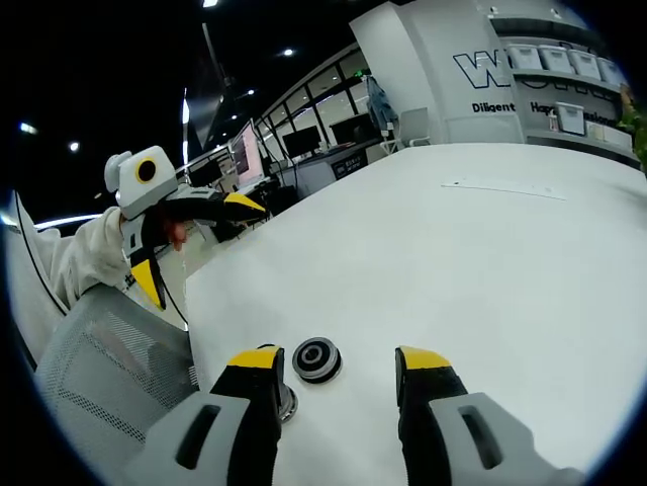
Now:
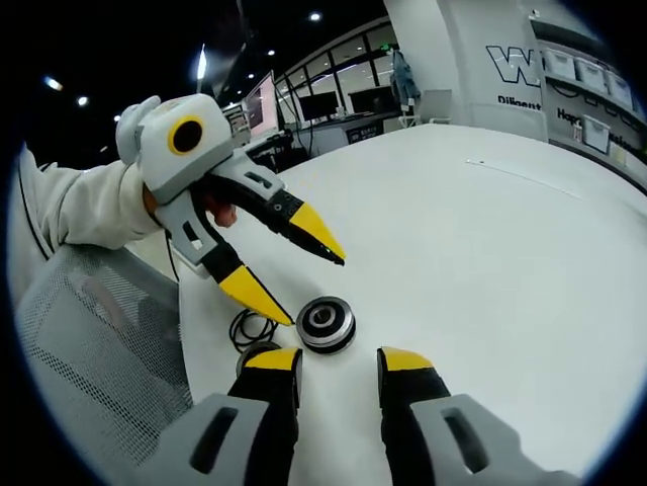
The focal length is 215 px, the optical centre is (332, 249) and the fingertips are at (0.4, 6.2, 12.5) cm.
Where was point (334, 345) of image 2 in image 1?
[323, 376]
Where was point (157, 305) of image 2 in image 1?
[167, 351]
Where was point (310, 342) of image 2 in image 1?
[303, 375]
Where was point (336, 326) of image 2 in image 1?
[323, 361]
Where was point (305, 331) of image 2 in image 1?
[299, 366]
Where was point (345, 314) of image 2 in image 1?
[330, 350]
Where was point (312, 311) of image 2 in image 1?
[304, 351]
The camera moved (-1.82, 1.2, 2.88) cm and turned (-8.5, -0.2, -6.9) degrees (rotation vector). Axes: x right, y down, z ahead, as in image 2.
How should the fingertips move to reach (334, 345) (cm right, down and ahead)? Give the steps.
In image 1: (323, 376)
Lens distortion: too large to triangulate
Depth by eye ≈ 13.2 cm
Right of the camera ≈ 0.1 cm
Down from the camera ≈ 6.4 cm
Offset = (right, down, depth) - fingertips = (0.1, 6.4, 13.2) - (0.4, 6.2, 12.5) = (-0.3, 0.2, 0.7) cm
Between the fingers? maybe
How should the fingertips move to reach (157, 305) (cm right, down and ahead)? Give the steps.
In image 1: (167, 351)
Lens distortion: too large to triangulate
Depth by eye ≈ 20.9 cm
Right of the camera ≈ -23.6 cm
Down from the camera ≈ 7.5 cm
Offset = (right, down, depth) - fingertips = (-23.6, 7.5, 20.9) - (0.4, 6.2, 12.5) = (-24.0, 1.3, 8.4) cm
Between the fingers? no
